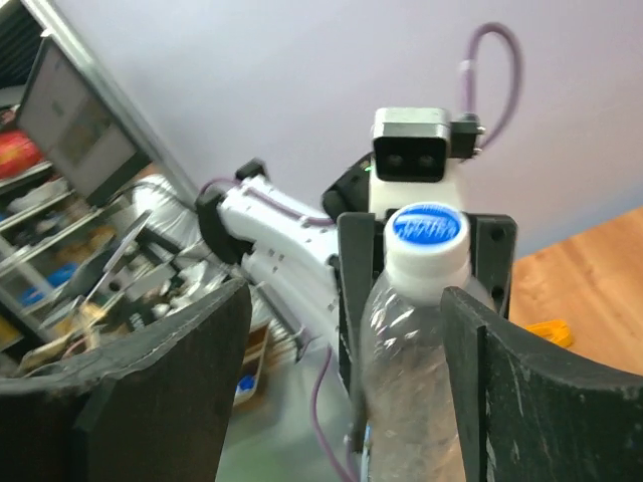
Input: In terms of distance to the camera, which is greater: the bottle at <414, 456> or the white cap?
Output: bottle
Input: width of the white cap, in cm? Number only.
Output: 3.0
